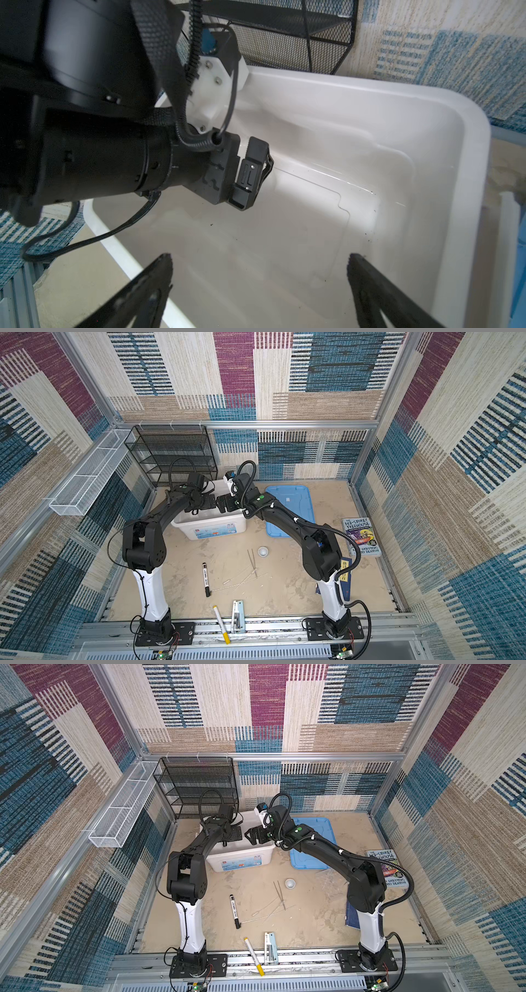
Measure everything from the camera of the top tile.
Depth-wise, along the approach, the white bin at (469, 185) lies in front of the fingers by 1.3 in.
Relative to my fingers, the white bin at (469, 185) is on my right.
